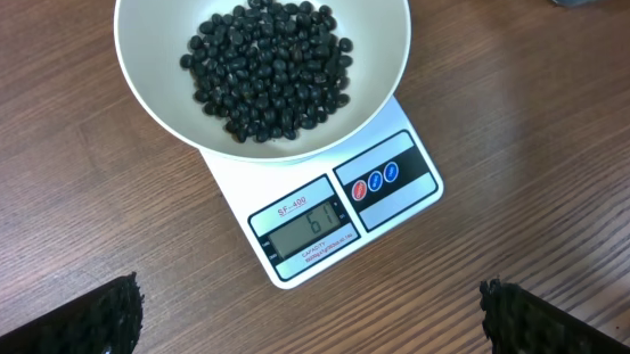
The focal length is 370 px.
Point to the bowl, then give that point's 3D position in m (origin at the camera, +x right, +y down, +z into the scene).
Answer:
[149, 88], at (-0.097, -0.052, 0.216)

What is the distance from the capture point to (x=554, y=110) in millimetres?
323

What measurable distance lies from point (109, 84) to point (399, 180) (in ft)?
0.810

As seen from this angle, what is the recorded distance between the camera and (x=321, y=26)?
0.895 feet

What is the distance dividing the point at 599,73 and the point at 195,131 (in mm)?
359

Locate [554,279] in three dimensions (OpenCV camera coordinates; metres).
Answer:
(0.198, 0.085, 0.303)

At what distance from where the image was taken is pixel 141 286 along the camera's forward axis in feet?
0.929

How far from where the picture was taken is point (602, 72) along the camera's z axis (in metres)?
0.332

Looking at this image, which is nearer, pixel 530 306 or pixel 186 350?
pixel 530 306

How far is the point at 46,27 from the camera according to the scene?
30.6 centimetres

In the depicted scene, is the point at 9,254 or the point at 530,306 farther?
the point at 9,254

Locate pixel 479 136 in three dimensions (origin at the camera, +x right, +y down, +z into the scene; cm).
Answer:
(14.2, -3.6, 31.6)

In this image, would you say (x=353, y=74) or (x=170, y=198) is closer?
(x=353, y=74)

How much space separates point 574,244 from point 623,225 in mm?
49

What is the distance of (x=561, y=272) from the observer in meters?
0.304

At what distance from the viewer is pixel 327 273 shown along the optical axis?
293 millimetres

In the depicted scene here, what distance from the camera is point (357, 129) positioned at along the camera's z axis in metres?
0.205

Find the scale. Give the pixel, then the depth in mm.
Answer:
[411, 196], 287 mm

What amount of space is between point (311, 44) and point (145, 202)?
176 millimetres
